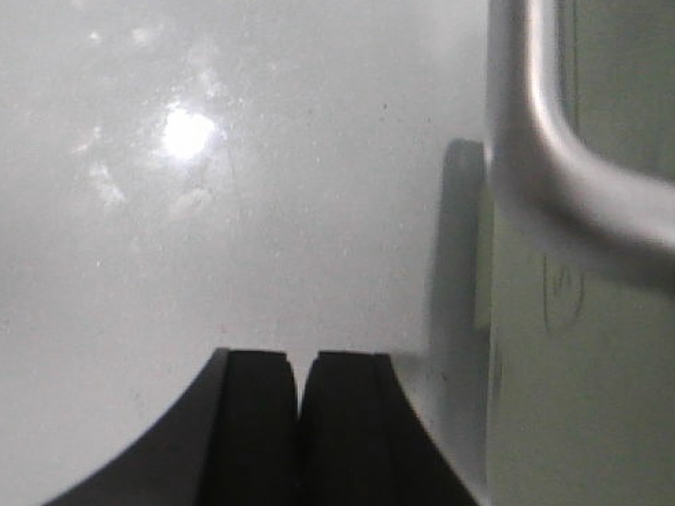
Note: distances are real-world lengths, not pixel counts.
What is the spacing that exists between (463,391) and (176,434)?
280 mm

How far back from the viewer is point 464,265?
0.37 meters

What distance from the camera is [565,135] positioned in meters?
0.14

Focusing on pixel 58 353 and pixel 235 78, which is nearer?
pixel 58 353

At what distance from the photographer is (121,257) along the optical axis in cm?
33.0

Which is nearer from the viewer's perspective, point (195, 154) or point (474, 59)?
point (195, 154)

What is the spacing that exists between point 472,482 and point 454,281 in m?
0.10

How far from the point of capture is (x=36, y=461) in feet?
0.96

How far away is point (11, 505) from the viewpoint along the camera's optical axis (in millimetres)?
284

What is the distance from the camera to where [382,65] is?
0.40m

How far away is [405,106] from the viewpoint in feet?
1.30

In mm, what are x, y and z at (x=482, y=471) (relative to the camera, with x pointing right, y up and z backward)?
(71, -107, -337)

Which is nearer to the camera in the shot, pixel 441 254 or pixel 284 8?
pixel 441 254

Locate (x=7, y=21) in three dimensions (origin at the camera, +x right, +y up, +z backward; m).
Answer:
(-0.177, 0.125, -0.355)

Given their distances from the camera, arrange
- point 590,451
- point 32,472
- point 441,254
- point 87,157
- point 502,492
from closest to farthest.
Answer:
point 590,451 → point 502,492 → point 32,472 → point 87,157 → point 441,254

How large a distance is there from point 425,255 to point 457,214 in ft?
0.11

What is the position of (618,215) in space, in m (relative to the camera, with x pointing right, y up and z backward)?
(0.053, 0.007, -0.131)

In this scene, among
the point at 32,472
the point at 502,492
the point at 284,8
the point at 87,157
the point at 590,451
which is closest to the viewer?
the point at 590,451

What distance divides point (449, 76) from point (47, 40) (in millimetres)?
230

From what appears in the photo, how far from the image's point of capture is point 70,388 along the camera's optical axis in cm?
30.5

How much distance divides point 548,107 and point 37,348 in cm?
25.9

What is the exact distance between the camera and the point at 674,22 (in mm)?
164

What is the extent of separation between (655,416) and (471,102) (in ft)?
0.94
